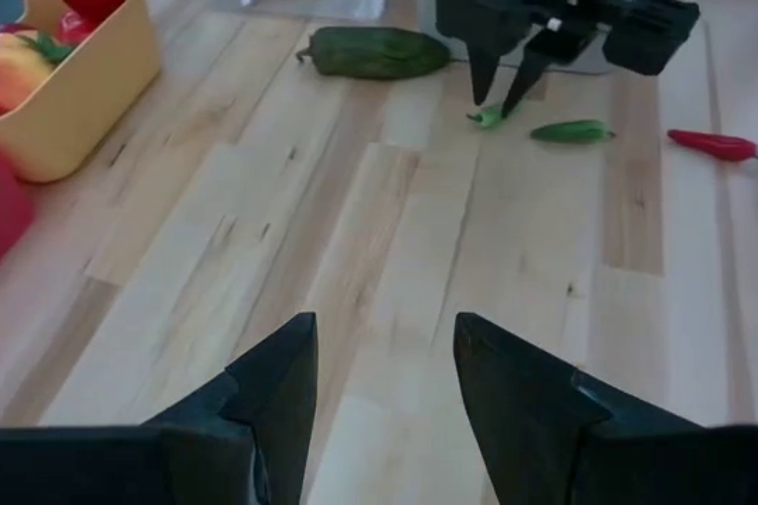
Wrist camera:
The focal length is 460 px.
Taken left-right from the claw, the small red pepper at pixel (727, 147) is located 27.0 centimetres right.
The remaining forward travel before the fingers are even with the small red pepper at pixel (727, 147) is 24.1 centimetres.
